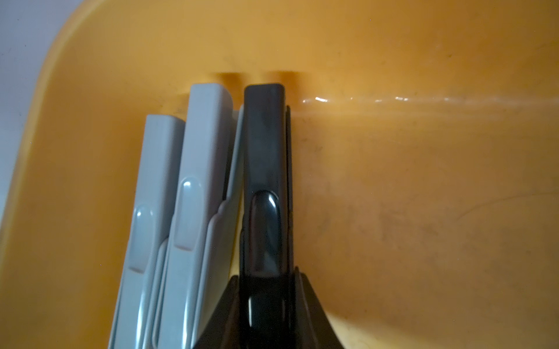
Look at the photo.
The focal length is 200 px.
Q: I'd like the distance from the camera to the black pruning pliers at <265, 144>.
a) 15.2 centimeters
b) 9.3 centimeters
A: b
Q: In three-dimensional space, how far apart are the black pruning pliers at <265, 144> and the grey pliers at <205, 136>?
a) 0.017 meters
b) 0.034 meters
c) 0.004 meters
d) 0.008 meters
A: b
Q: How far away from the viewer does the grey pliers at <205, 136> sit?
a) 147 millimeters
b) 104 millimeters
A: b
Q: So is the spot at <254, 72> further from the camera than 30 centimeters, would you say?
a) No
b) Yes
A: a
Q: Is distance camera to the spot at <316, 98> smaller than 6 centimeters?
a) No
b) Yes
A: a
